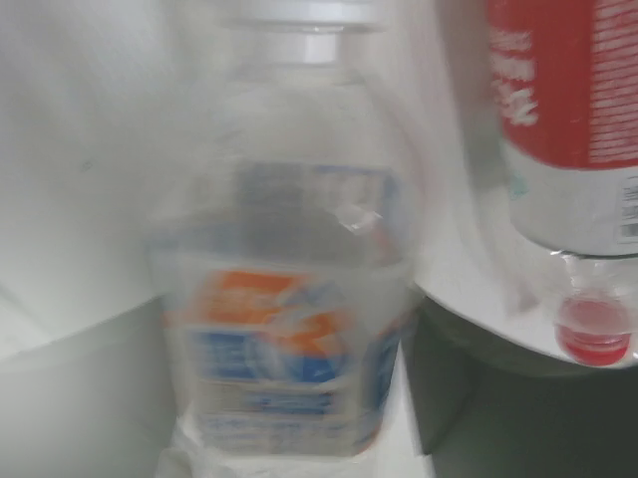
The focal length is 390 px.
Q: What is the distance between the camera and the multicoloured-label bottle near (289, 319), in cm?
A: approx. 10.0 cm
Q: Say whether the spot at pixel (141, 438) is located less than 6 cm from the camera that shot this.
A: no
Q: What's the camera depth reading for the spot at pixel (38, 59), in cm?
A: approx. 9.9 cm
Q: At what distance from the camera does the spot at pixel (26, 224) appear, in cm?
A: approx. 11.9 cm
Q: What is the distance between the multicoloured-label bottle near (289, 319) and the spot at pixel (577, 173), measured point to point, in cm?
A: approx. 9.4 cm
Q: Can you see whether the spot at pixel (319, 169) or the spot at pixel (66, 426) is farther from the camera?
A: the spot at pixel (319, 169)
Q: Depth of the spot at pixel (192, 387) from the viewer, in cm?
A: approx. 11.5 cm
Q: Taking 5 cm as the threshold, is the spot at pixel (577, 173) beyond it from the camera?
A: yes
